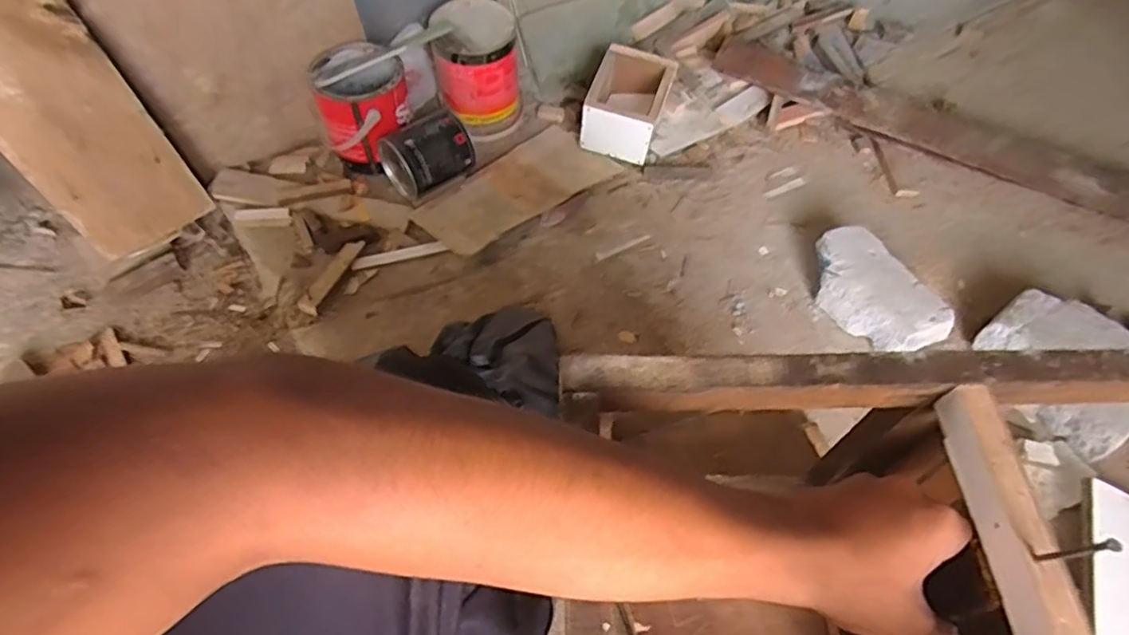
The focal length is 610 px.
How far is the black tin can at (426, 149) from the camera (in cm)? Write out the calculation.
Edge pixels: (385, 175), (466, 131)
Actual size ≈ 15.6 cm
Apparent size = √((466 − 385)² + (175 − 131)²) = 92 px
Depth = focal length × actual size / apparent size = 610 × 15.6 / 92 = 103.4 cm
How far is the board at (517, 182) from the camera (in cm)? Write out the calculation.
Edge pixels: (411, 218), (624, 167)
Actual size ≈ 37.9 cm
Apparent size = √((624 − 411)² + (218 − 167)²) = 219 px
Depth = focal length × actual size / apparent size = 610 × 37.9 / 219 = 105.6 cm
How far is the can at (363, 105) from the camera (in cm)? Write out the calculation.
Edge pixels: (363, 40), (363, 173)
Actual size ≈ 22.9 cm
Apparent size = 173 − 40 = 133 px
Depth = focal length × actual size / apparent size = 610 × 22.9 / 133 = 105.0 cm
